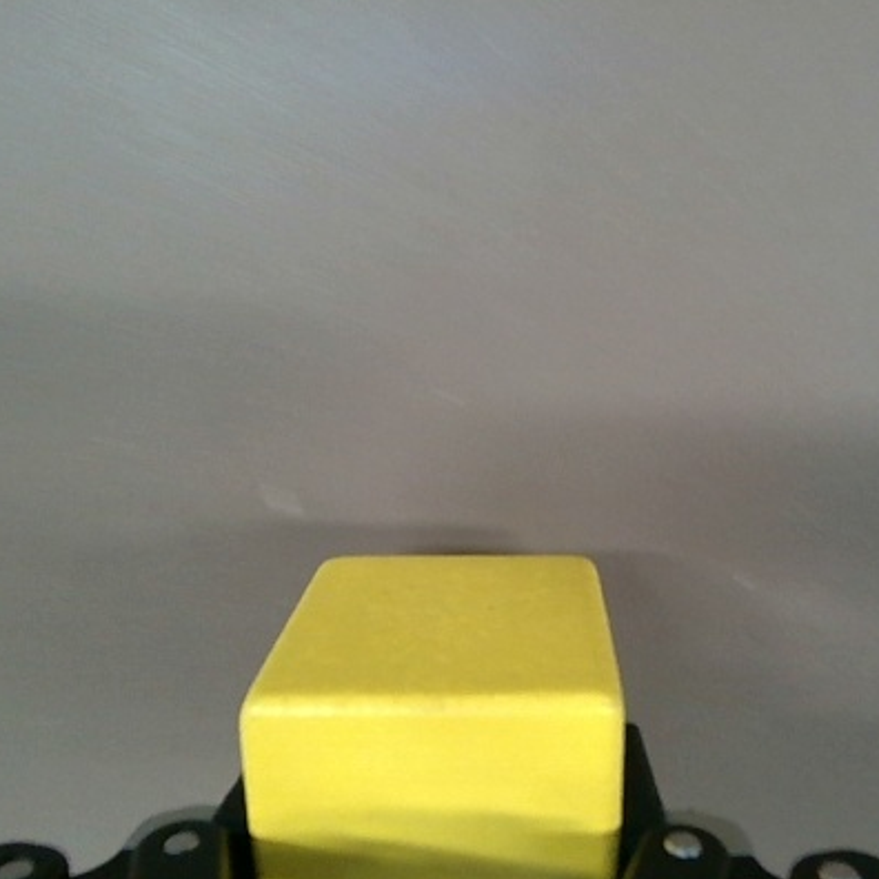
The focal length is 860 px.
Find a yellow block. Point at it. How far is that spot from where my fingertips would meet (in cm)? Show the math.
Where the fingertips would meet: pixel (461, 771), depth ~ 16.4 cm
Yellow block: pixel (436, 715), depth ~ 11.1 cm
Ahead = object depth - fingertip depth = 11.1 - 16.4 = -5.3 cm
Right of the fingertips ~ 0.0 cm
Down from the fingertips ~ -2.7 cm
Distance = sqrt(ahead**2 + right**2 + down**2) = sqrt((-5.3)**2 + 0.0**2 + (-2.7)**2) = 5.9 cm
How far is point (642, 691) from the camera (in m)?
0.189
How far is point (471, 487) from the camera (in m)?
0.182
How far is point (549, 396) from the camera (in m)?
0.176
